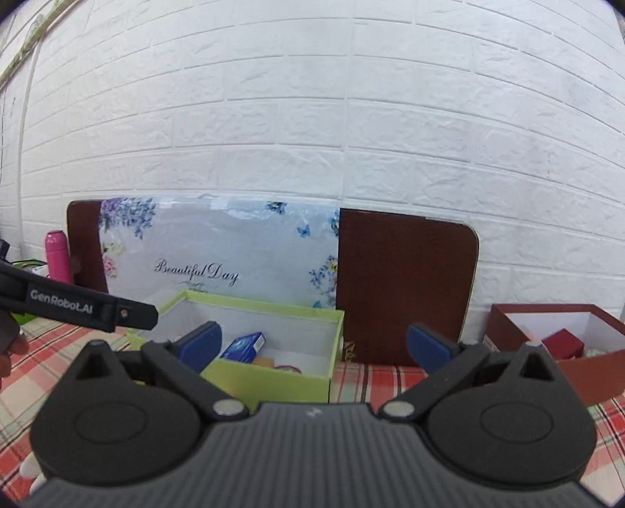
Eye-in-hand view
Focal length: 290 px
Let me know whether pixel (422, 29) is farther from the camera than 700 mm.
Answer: Nope
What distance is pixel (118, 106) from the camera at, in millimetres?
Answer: 442 mm
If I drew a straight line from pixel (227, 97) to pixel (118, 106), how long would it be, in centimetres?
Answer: 27.2 cm
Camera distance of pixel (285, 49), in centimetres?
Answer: 37.9 cm
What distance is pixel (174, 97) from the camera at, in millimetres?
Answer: 423 mm
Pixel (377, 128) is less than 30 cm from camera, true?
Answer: Nope
